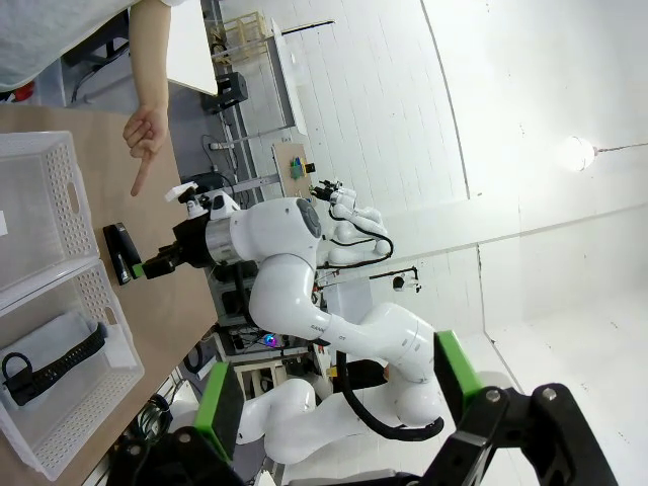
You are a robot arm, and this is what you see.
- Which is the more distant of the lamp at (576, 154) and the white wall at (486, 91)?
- the white wall
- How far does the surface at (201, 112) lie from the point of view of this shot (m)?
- about 3.24 meters
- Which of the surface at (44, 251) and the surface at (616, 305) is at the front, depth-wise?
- the surface at (44, 251)
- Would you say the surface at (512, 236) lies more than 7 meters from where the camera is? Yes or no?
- no
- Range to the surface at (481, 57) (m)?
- about 3.65 meters
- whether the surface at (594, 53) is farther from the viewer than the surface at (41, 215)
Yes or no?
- yes
